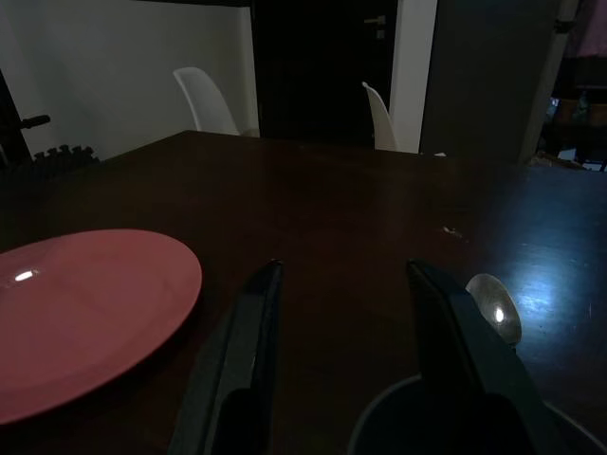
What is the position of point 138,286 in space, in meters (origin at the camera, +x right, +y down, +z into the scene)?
(-0.141, 0.059, 0.319)

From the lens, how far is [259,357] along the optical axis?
0.071m

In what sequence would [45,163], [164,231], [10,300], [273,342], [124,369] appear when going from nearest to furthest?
1. [273,342]
2. [124,369]
3. [10,300]
4. [164,231]
5. [45,163]

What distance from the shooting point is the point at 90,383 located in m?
0.229

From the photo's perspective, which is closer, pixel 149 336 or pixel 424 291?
pixel 424 291

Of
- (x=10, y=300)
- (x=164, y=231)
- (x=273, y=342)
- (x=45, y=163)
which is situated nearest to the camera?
(x=273, y=342)

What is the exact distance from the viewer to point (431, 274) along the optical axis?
0.096 metres

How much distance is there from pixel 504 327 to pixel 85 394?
260 millimetres

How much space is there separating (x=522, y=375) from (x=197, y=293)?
0.262 metres

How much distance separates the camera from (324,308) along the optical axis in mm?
300

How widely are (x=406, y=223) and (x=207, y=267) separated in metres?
0.221

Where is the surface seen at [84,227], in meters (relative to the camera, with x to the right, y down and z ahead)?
(-0.255, 0.013, 0.436)

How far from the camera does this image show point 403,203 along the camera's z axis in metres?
0.476

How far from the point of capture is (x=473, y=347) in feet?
0.238

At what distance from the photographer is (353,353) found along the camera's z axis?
259 mm

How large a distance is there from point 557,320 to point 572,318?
1.4 centimetres

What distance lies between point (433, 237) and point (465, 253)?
3.8 cm

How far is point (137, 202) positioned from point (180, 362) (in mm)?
303

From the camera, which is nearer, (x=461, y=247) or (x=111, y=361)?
(x=111, y=361)

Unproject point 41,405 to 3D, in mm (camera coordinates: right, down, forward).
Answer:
(-148, 105, 210)

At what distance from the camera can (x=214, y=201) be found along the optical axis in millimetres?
493

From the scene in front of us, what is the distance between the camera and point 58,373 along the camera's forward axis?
0.783 feet
